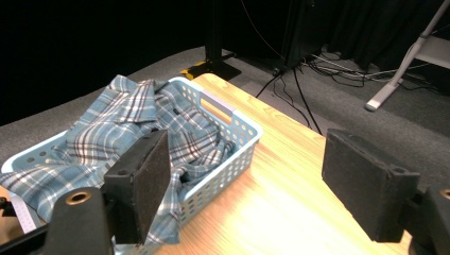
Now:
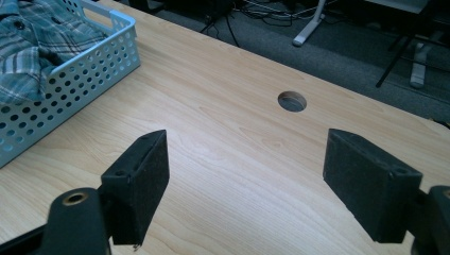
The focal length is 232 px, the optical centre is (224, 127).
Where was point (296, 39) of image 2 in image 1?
[370, 103]
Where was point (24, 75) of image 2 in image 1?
[167, 216]
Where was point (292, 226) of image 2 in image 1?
out of view
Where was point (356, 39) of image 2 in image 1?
[442, 111]
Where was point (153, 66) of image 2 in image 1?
[263, 168]
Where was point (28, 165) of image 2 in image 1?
out of view
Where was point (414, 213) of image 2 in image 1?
on the gripper
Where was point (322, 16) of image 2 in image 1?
[400, 80]
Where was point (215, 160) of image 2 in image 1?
out of view
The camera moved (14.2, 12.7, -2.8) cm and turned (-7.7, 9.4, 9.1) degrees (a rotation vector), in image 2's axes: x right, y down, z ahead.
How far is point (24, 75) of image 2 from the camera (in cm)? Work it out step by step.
In image 1: (167, 216)
Lens distortion: small
With the camera's turn undone = (167, 216) rotated by (7.7, -9.4, -9.1) degrees = (141, 196)
Disparity in y = 196 − 75 = 121 px
Pixels from centre = 196 − 127 = 69 px
Depth = (focal length × move down − pixels from centre × move ahead) / disparity = (232 × 12.7 − 69 × (-2.8)) / 121 = (2946.4 − (-193.2)) / 121 = 3139.6 / 121 = 25.9 cm
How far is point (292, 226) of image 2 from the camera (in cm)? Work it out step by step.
In image 1: out of view, so can't triangulate
Depth by eye ≈ 27.1 cm
